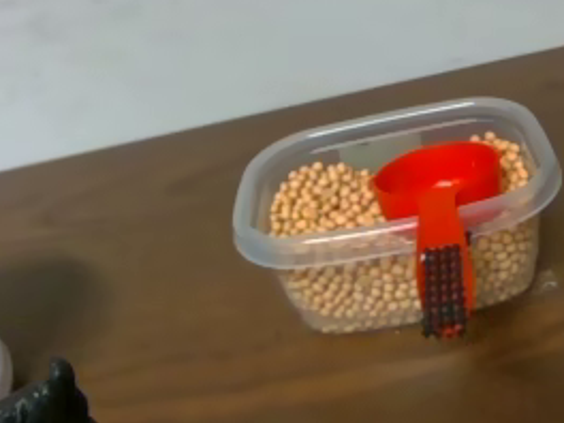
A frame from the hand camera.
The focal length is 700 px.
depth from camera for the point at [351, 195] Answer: Measured from the camera, the point at [351, 195] is 14.7 inches away.
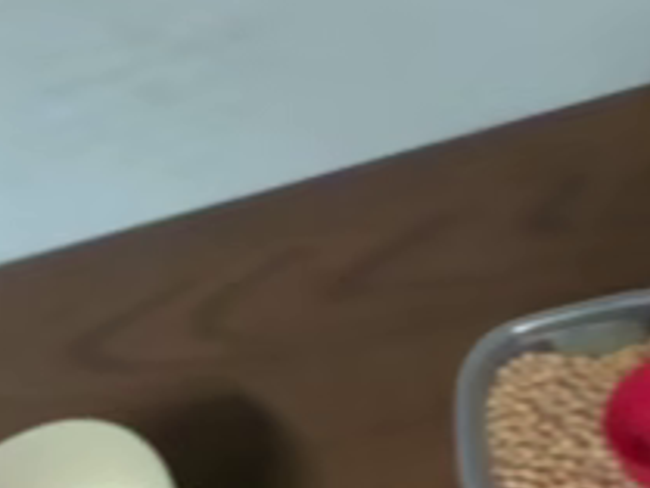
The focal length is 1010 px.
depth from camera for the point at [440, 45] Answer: Measured from the camera, the point at [440, 45] is 25.8 inches away.
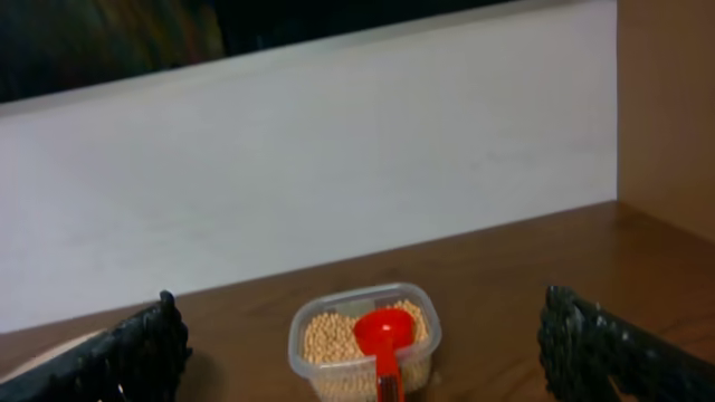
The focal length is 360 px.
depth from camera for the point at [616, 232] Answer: Measured from the camera, the point at [616, 232] is 23.3 inches away.
